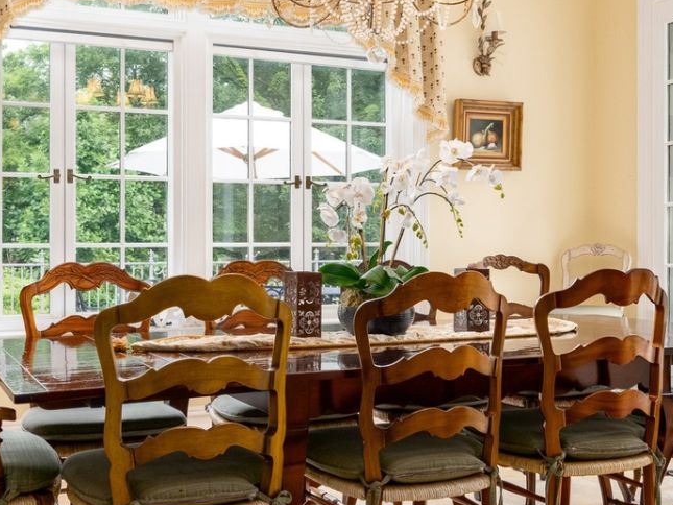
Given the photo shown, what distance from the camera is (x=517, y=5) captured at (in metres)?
5.49

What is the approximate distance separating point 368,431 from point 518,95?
360 centimetres

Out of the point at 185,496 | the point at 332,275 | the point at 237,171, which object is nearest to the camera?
the point at 185,496

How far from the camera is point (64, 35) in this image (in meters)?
4.56

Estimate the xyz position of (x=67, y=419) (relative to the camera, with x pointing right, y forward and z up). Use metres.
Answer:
(-0.86, 2.99, -0.54)

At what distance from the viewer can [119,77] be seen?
470 cm

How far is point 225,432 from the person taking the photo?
2.19 m

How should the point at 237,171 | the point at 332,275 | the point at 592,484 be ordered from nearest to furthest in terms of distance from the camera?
1. the point at 332,275
2. the point at 592,484
3. the point at 237,171

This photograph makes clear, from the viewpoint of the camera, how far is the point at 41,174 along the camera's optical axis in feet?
14.9

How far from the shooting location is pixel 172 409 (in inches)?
126

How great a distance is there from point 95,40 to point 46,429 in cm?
237

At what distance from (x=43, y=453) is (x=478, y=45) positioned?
3.76m

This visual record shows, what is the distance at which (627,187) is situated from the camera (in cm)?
544

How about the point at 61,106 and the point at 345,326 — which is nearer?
the point at 345,326

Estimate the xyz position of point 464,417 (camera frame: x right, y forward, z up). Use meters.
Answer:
(0.34, 2.42, -0.43)

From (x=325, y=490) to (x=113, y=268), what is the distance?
1483mm

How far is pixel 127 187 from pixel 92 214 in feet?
0.73

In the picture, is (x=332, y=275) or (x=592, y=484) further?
(x=592, y=484)

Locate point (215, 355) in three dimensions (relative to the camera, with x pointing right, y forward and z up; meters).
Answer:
(-0.34, 2.64, -0.29)

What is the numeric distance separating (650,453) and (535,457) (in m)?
0.36

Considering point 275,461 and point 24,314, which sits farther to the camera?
point 24,314

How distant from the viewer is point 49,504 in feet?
7.58

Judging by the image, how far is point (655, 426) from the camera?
2696 mm
